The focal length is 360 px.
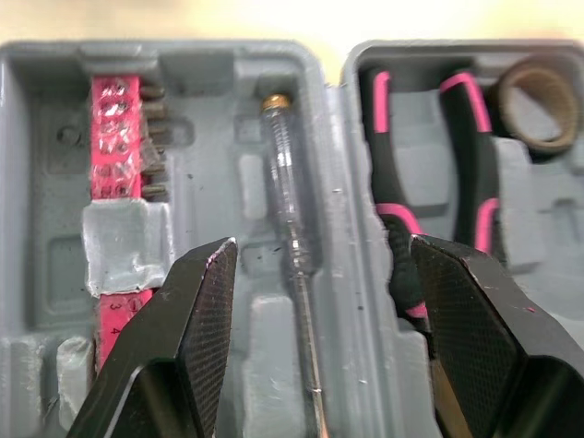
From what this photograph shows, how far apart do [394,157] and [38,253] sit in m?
0.134

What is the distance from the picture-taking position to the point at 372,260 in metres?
0.130

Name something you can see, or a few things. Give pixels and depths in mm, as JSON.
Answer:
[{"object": "screwdriver", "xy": [291, 219], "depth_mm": 134}]

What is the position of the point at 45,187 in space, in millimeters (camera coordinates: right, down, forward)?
(-89, -11, 129)

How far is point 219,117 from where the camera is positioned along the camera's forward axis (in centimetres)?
14.1

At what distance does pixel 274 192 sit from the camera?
0.136 m

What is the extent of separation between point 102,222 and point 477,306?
0.111 meters

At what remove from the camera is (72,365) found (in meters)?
0.113

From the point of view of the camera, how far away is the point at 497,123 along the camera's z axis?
0.157m

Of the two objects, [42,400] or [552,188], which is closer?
[42,400]

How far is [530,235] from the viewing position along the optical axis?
151 mm

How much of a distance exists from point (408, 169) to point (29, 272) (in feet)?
0.475

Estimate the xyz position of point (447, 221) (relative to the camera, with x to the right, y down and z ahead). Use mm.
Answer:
(64, 1, 147)

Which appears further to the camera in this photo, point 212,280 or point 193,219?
point 193,219

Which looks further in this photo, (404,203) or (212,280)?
(404,203)

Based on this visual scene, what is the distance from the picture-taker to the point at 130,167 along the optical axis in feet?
0.406

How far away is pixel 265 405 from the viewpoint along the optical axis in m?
0.120

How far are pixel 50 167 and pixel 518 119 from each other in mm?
194
